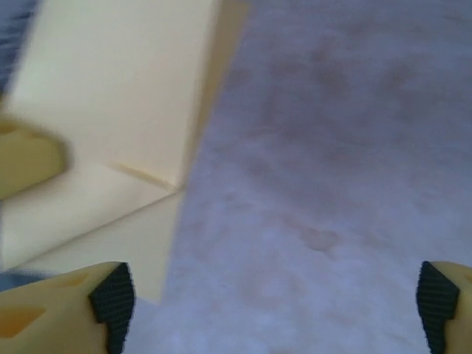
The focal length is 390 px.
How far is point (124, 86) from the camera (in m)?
0.18
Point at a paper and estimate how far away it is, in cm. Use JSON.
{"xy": [130, 46], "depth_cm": 18.0}
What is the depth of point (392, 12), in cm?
52.7
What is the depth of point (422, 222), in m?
0.35
